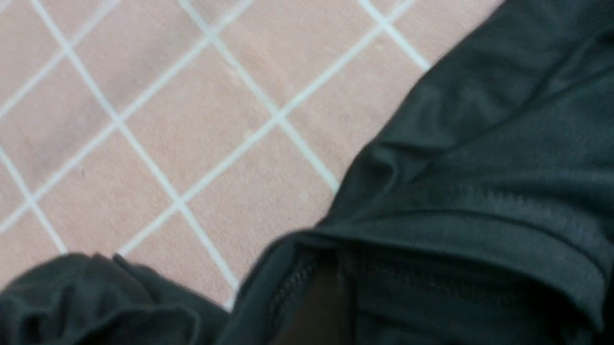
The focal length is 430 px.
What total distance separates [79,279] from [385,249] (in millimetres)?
103

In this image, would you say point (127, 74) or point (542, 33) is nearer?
point (542, 33)

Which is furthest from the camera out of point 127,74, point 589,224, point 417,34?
point 127,74

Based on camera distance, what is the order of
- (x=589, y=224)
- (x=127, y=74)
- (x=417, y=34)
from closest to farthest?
(x=589, y=224) → (x=417, y=34) → (x=127, y=74)

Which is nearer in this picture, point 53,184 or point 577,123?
point 577,123

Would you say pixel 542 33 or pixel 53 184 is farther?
pixel 53 184

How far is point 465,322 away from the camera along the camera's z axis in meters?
0.12

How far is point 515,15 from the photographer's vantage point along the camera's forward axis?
128mm

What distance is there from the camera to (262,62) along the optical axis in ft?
0.47

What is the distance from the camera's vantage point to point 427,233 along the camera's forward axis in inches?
4.52

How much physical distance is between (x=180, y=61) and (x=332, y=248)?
8.4 cm

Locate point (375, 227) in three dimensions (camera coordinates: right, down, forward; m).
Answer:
(0.018, 0.014, 0.120)

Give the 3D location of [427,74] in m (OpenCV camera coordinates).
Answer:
(0.036, -0.031, 0.132)

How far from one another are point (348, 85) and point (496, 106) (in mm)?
44

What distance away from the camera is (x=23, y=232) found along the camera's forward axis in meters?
0.16

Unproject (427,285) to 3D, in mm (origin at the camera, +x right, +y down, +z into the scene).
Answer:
(33, 30, 120)

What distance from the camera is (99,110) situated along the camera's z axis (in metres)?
0.16

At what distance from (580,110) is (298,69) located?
0.271 ft

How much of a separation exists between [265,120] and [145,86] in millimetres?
47

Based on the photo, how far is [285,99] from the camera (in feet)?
0.46

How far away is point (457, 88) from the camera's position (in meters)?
0.13

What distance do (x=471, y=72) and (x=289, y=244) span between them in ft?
0.25

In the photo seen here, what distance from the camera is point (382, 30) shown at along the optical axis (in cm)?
13.6
